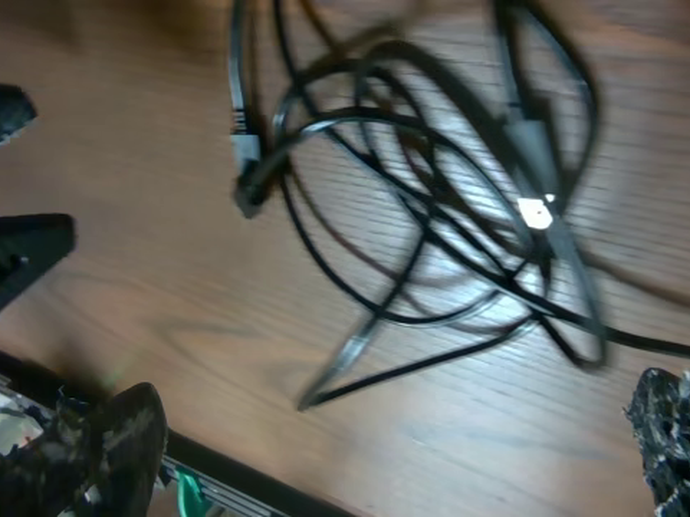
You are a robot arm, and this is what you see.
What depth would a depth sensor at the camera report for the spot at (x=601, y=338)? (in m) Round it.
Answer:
0.17 meters.
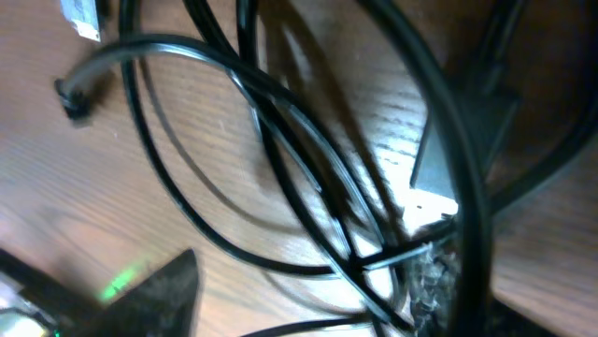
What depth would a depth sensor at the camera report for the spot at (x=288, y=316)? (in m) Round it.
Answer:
0.15 meters.
